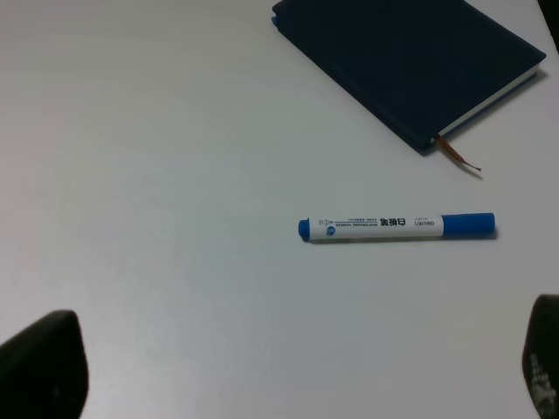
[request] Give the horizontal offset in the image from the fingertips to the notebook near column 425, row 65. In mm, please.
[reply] 124 millimetres right, roughly.
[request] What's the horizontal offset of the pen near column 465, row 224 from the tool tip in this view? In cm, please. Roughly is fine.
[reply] Looks like 13 centimetres right.
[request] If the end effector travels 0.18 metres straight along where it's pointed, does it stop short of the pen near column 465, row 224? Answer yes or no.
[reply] Yes
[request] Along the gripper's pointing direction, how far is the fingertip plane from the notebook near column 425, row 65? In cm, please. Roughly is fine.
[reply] Close to 38 centimetres.
